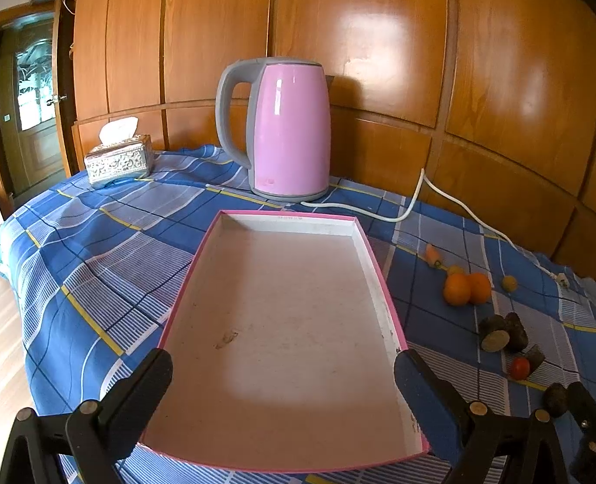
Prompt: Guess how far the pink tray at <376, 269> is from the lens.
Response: 26.9cm

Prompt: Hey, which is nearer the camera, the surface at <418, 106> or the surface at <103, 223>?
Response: the surface at <103, 223>

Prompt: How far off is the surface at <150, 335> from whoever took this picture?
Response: 20.5cm

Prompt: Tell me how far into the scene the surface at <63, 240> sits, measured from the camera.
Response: 32.5cm

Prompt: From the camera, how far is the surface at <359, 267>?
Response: 31.0cm

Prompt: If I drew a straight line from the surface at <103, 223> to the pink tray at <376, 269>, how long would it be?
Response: 43.8cm

